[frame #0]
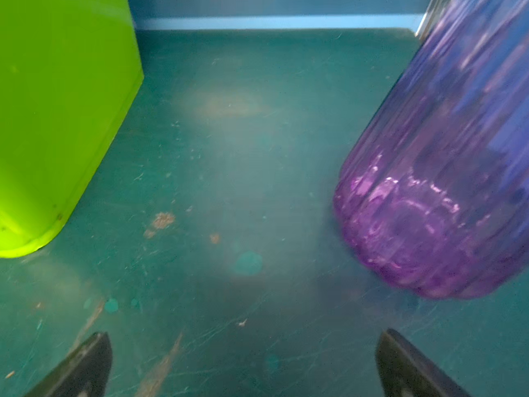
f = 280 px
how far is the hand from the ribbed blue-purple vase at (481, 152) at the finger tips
4.3 in
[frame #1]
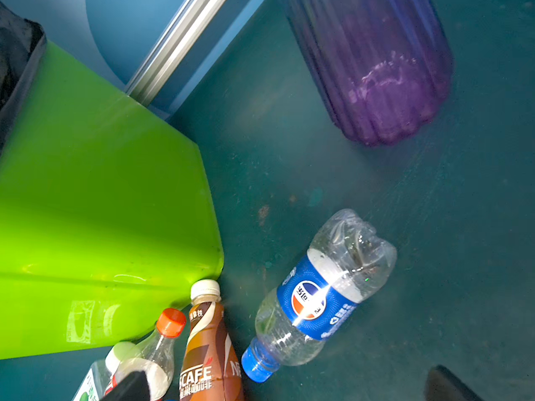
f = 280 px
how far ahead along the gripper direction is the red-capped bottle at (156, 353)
6.5 in
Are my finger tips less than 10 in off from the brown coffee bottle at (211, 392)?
yes
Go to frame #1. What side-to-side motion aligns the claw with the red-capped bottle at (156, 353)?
left 5.3 in
